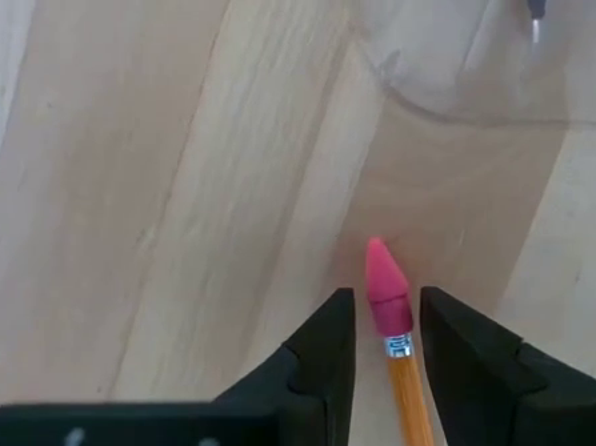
<question>How much should the end effector move right or left, up or down, and forward or back to get to the orange pencil at pixel column 408, row 413, in mm?</question>
<answer>Right 6 mm, then down 28 mm, then back 5 mm</answer>
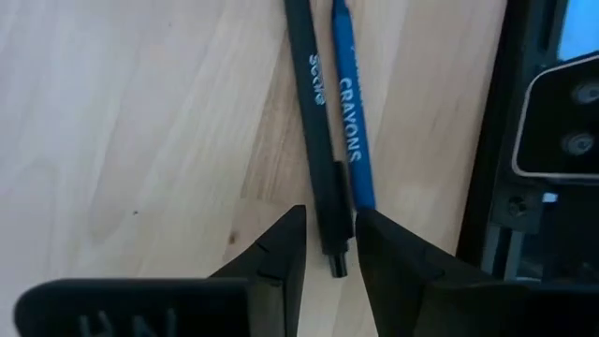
<question>How much should the end effector move right or left, up or down, and forward or back to get to the blue crayon at pixel column 351, row 122, in mm?</question>
<answer>Right 8 mm, then up 34 mm, then forward 16 mm</answer>
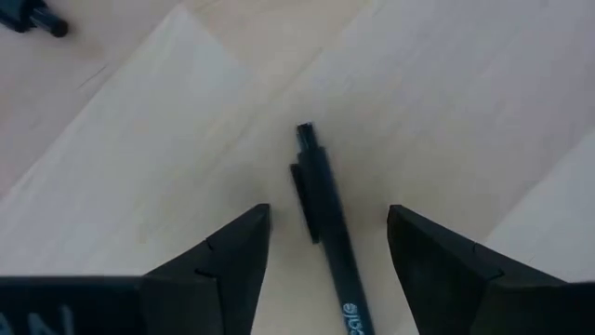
<question>How much should the end effector move right or left, up or down, and forward or back to get to the black pen, in mm?</question>
<answer>Left 1 mm, then down 1 mm, then back 4 mm</answer>
